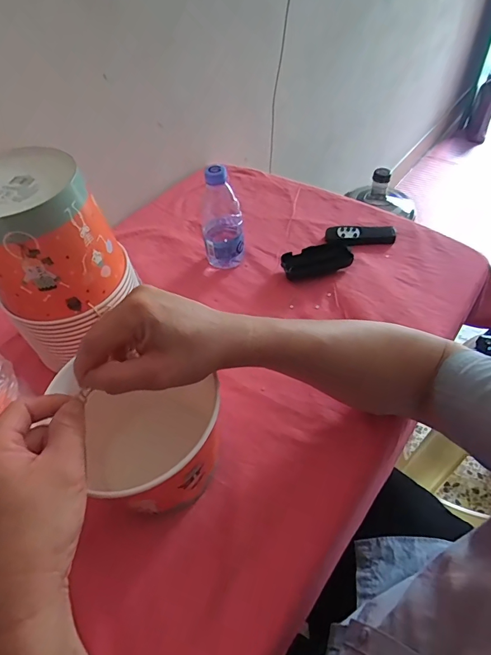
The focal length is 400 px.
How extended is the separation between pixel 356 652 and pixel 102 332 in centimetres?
37.8

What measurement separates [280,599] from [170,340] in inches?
11.75

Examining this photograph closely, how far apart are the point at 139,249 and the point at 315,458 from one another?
45.6 centimetres

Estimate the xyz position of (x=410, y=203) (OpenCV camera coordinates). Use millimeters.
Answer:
(581, -437, 1416)

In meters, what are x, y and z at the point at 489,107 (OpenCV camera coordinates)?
(1.333, -1.198, 2.192)

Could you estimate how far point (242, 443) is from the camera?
47.0cm

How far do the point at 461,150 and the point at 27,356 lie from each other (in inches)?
94.34

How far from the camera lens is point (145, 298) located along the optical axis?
319mm

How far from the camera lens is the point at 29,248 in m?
0.397

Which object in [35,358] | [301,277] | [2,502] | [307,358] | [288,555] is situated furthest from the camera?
[301,277]

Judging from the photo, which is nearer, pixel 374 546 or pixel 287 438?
pixel 287 438

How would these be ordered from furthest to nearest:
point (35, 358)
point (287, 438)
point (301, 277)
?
point (301, 277) → point (35, 358) → point (287, 438)

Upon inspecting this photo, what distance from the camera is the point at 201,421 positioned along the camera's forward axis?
1.617ft

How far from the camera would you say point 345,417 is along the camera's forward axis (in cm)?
48.6

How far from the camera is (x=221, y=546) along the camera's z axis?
1.370 feet

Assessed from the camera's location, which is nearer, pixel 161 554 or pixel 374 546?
pixel 161 554

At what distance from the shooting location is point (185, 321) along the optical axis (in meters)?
0.325

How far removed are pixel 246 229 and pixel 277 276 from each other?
128mm

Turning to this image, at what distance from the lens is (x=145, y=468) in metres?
0.463

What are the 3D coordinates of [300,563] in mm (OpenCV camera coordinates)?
(58, 250, 426)

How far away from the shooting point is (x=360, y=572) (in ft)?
1.875

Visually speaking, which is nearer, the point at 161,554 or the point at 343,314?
the point at 161,554

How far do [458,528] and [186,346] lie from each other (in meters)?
0.551
